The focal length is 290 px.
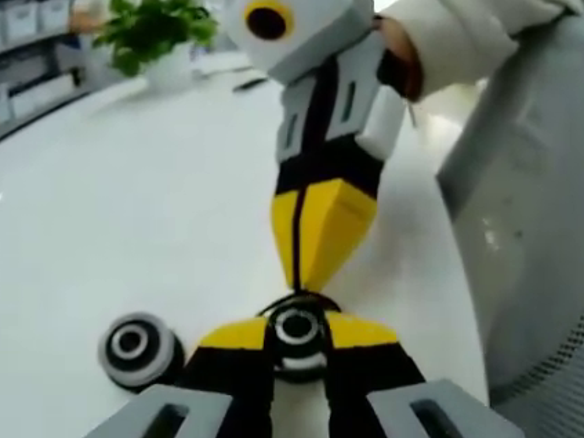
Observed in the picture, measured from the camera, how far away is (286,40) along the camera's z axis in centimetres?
13.8

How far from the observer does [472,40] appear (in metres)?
0.166

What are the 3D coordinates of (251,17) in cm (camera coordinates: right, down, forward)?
(-2.2, -10.6, 12.8)

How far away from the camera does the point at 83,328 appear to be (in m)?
0.141

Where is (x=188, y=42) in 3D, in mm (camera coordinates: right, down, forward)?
(-286, -472, 659)

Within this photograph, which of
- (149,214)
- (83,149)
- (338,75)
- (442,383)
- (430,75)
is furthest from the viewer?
(83,149)

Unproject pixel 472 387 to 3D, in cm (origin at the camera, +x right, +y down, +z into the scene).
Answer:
(8.6, 8.5, 10.5)

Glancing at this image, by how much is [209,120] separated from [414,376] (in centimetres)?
44.9

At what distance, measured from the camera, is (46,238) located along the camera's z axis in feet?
0.690

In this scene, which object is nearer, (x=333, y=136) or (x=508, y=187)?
(x=333, y=136)

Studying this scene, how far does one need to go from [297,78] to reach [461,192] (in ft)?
0.619

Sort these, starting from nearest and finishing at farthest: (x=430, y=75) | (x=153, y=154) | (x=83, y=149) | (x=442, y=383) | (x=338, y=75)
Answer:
1. (x=442, y=383)
2. (x=338, y=75)
3. (x=430, y=75)
4. (x=153, y=154)
5. (x=83, y=149)

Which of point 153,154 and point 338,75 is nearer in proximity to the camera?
point 338,75

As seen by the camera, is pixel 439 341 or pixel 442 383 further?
pixel 439 341

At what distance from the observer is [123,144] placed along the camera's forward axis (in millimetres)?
388

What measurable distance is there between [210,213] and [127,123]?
39.2 centimetres

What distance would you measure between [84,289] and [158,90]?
0.710 meters

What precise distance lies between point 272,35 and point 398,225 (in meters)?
0.154

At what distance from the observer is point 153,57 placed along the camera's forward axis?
61.0 cm

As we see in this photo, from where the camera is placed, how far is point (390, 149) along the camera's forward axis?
12.4 centimetres

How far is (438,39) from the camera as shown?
0.166 m

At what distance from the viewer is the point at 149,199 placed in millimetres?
257

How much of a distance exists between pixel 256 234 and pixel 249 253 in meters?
0.021
